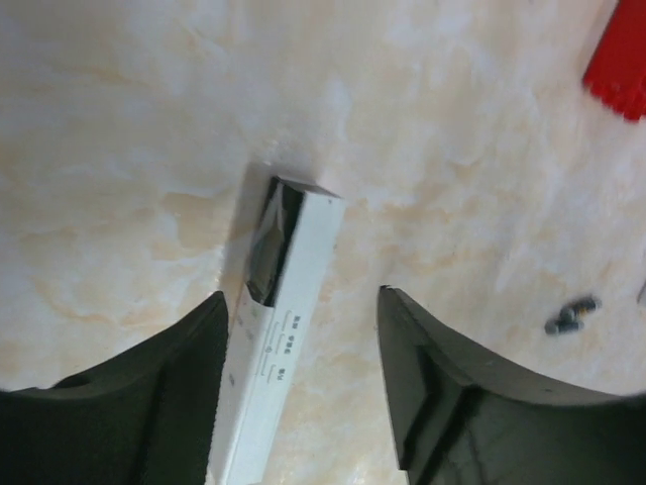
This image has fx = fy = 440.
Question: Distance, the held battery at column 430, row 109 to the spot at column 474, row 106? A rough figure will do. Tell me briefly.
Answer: This photo doesn't show any held battery.

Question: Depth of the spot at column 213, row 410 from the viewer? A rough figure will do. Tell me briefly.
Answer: Its depth is about 122 mm.

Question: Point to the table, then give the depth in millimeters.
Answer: column 76, row 152, 152 mm

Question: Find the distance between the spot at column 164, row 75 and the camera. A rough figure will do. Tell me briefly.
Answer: Approximately 157 mm.

